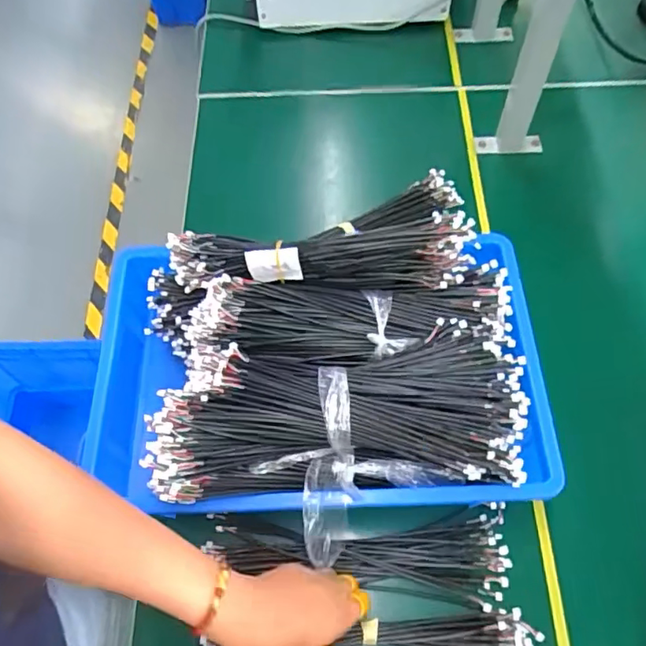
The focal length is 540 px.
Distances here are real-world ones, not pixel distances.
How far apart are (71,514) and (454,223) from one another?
0.41m

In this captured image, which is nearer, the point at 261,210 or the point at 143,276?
the point at 143,276

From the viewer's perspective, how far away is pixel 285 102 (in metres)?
0.85

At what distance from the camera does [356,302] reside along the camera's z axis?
54.3cm

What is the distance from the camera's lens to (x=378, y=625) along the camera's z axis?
469 millimetres

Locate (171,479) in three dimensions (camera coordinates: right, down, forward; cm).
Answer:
(-12.7, 13.2, 44.3)

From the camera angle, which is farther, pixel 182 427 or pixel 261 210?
pixel 261 210

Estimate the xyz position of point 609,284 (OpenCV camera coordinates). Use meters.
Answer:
(0.465, -0.060, 0.886)

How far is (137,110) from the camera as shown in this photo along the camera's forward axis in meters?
2.02

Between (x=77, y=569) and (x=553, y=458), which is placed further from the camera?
(x=553, y=458)

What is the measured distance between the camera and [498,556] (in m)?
0.49

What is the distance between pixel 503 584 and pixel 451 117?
65.8 cm

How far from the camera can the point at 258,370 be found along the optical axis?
50.1 cm

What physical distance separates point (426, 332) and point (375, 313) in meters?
0.05

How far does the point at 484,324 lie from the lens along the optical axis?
1.672ft

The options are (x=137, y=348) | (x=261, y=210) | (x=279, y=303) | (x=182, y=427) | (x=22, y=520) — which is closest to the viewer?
(x=22, y=520)

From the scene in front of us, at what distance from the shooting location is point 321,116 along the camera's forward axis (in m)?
0.86

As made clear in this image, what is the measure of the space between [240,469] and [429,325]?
22.2 centimetres

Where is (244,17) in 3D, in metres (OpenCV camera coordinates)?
(-0.129, -0.497, 0.942)

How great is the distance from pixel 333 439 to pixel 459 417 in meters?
0.11

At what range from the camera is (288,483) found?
47.4cm

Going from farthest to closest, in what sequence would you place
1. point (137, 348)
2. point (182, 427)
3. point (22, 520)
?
1. point (137, 348)
2. point (182, 427)
3. point (22, 520)

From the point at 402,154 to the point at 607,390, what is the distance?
1.679 ft
